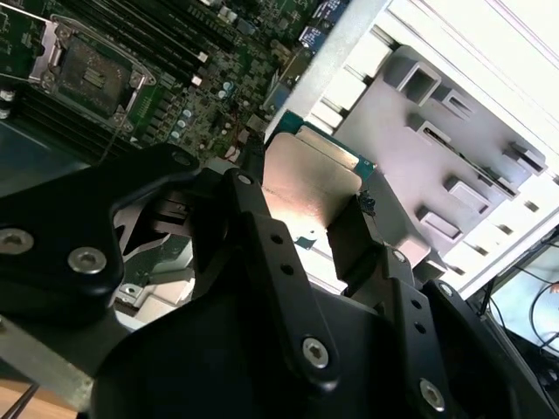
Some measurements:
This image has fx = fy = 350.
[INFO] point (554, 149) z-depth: 38 centimetres
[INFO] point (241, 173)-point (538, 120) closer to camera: point (241, 173)
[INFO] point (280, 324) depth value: 6 centimetres
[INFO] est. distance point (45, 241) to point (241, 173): 6 centimetres
